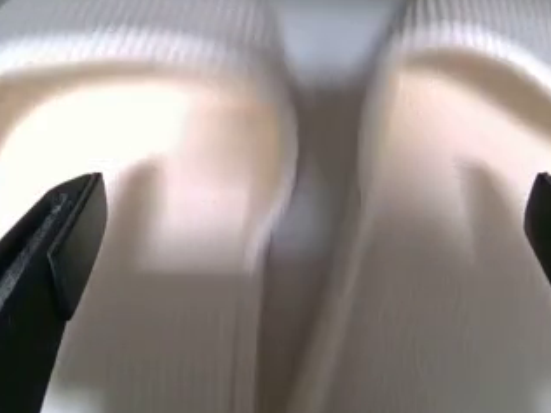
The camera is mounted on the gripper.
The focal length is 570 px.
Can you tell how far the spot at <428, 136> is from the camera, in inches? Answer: about 7.9 inches
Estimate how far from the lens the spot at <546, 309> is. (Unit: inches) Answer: about 6.8 inches
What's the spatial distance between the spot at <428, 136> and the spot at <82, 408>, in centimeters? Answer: about 14.1 centimeters
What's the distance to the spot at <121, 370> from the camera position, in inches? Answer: about 6.5 inches
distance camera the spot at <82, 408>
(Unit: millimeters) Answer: about 158 millimeters
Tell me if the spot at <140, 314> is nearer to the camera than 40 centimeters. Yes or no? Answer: yes
